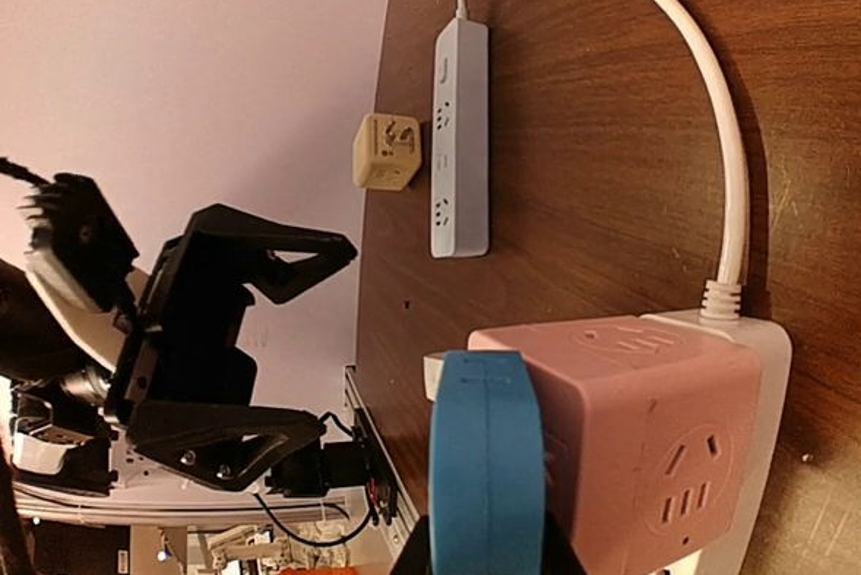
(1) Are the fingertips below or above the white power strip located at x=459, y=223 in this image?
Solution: below
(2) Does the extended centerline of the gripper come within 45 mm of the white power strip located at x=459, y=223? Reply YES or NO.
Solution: YES
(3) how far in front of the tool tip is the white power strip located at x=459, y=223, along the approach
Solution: around 24.2 cm
